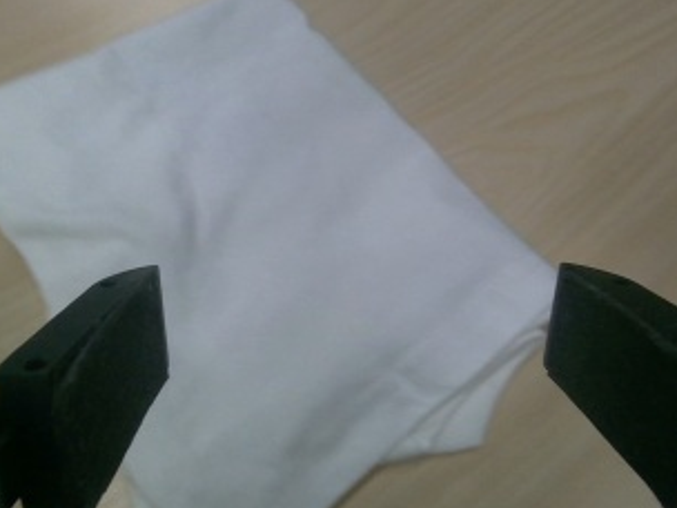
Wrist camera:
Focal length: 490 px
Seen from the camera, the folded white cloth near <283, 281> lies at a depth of 198 mm.
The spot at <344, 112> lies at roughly 236 mm from the camera.
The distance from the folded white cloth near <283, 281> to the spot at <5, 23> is 215 mm.
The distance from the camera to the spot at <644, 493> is 174 mm.
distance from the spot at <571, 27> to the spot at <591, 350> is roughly 240 mm
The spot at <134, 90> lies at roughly 235 mm from the camera.
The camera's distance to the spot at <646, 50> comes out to 262 mm.
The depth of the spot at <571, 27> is 267 mm.
